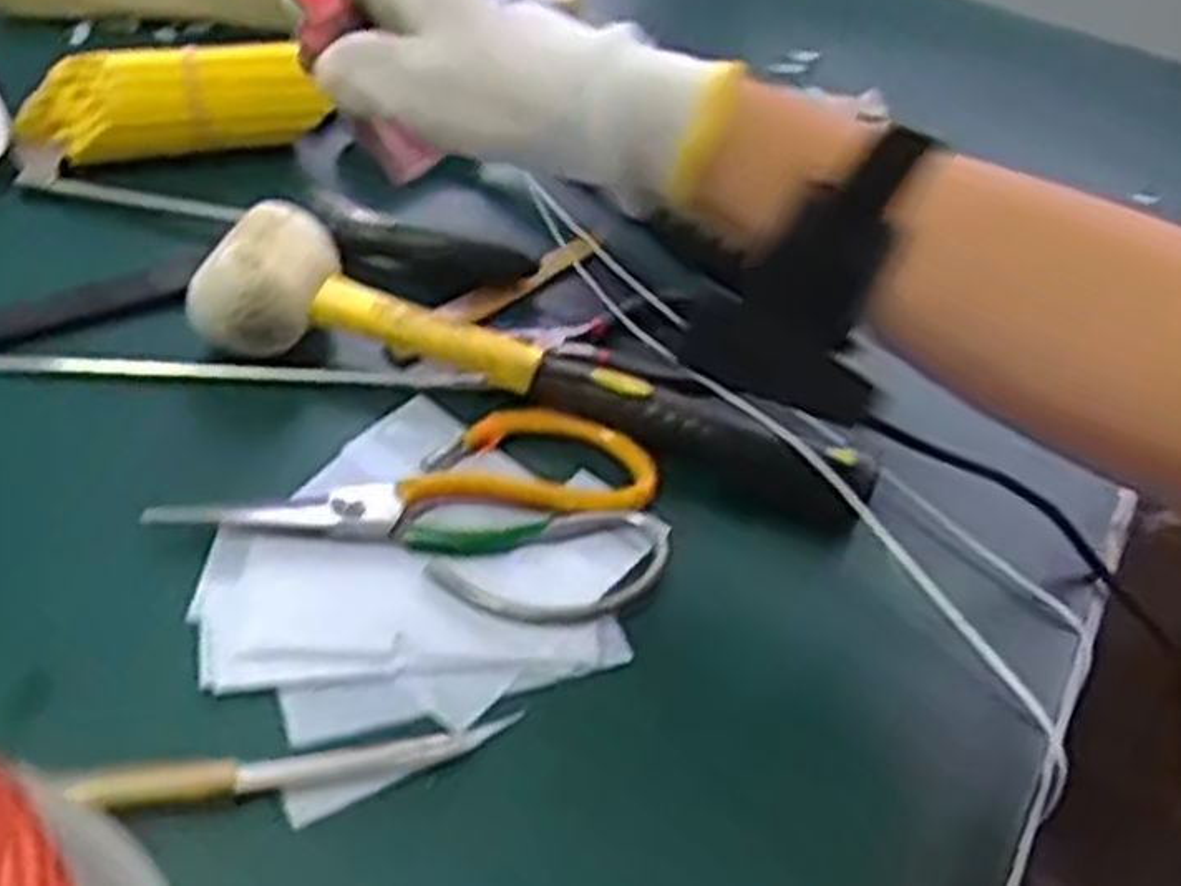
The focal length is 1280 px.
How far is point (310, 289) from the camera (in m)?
0.497
